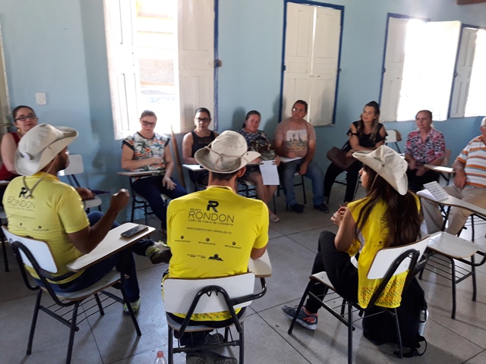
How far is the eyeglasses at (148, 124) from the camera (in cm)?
380.3
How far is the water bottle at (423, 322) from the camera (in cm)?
245.9
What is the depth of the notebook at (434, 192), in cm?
303.6
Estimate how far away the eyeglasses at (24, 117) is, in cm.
304.5
